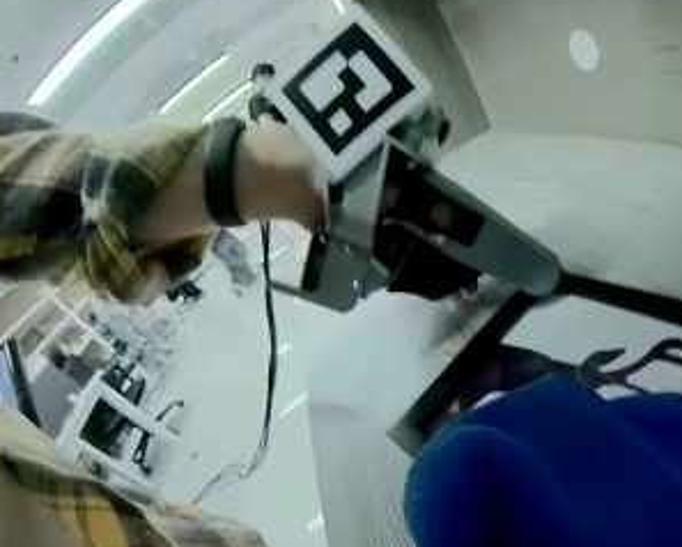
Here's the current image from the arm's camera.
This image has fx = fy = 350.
**Say the depth of point (554,109). Answer in centimeters.**
45.5 cm.

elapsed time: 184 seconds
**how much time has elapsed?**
184 seconds

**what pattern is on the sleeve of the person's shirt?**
plaid

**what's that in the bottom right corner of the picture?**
a blue fuzzy cloth

**how far away is point (474,191) from the camera in this shot
Answer in centimeters.**
44.2 cm.

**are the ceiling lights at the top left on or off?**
on

**I'd like to know which is nearer the camera: the cloth located at (630,476) or point (200,437).**
The cloth located at (630,476).

